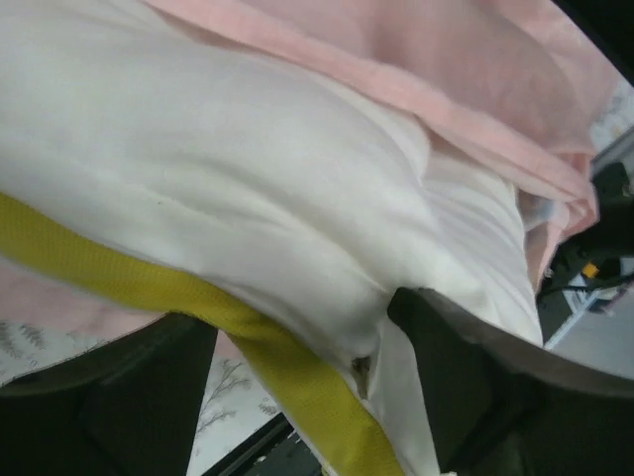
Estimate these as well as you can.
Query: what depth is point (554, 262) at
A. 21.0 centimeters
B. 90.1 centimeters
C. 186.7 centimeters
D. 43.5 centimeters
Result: D.
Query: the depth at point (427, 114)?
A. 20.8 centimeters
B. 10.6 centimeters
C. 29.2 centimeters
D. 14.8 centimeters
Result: A.
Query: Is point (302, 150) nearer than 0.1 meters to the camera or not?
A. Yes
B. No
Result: B.
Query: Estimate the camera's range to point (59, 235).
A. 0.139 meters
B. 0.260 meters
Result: A.
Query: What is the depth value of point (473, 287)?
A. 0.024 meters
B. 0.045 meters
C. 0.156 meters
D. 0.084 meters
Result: C.
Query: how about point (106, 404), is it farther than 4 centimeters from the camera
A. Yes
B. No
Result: A.
